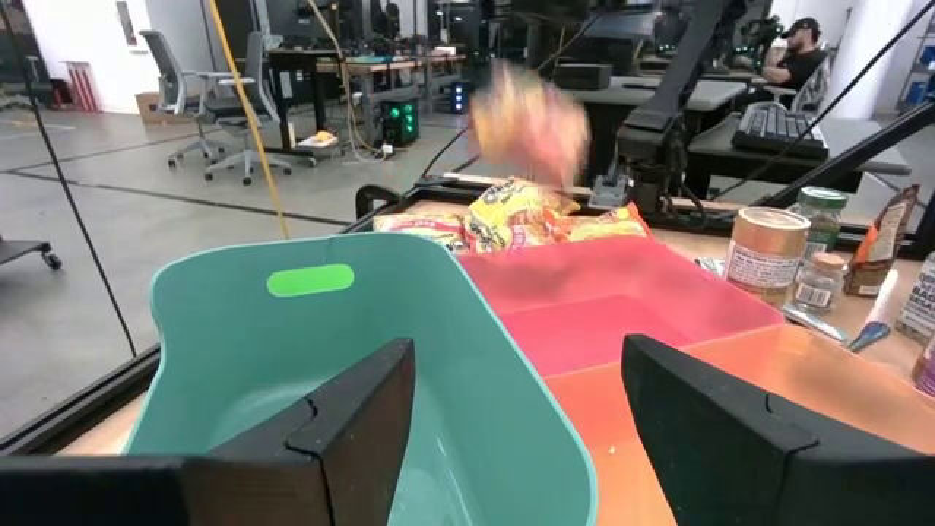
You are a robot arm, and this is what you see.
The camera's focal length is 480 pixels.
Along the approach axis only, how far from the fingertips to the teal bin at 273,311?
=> To be level with the teal bin at 273,311, the gripper must still advance 216 mm.
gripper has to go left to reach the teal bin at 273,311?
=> Yep.
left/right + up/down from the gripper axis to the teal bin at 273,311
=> To line the gripper up with the teal bin at 273,311 in its own frame, it should move 155 mm left and 93 mm down.
